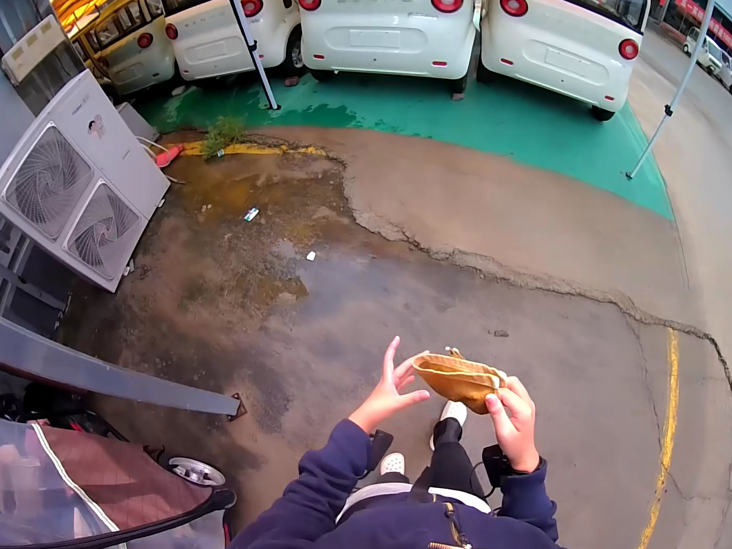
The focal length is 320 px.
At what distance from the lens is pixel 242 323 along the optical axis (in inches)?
61.41

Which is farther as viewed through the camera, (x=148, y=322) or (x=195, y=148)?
(x=195, y=148)

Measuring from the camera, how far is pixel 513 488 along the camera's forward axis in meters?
0.333

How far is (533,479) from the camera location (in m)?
0.328

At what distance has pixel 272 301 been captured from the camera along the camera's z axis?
5.290ft

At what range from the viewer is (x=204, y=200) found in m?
1.916

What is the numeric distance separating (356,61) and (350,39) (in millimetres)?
170

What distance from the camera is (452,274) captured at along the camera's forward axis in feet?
5.157

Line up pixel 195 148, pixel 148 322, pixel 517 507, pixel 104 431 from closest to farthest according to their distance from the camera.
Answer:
1. pixel 517 507
2. pixel 104 431
3. pixel 148 322
4. pixel 195 148

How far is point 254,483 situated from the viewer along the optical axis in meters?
1.165

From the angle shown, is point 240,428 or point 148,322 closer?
point 240,428

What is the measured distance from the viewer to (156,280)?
5.716 ft

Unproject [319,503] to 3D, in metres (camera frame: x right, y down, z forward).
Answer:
(-0.067, 0.311, 0.356)

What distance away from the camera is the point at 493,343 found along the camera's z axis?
1.392 meters

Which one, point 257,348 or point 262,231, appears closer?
point 257,348

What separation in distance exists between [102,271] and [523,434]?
232.2cm

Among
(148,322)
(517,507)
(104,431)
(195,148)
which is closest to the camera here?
(517,507)

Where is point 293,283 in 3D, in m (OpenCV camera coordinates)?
(-0.373, 0.044, 1.629)

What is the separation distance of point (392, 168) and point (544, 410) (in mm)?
1566

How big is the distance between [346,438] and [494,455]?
0.746 feet

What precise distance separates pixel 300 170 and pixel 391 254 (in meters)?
0.849

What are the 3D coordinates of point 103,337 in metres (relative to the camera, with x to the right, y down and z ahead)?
(-1.725, 0.362, 1.553)

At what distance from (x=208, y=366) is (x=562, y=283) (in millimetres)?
1907
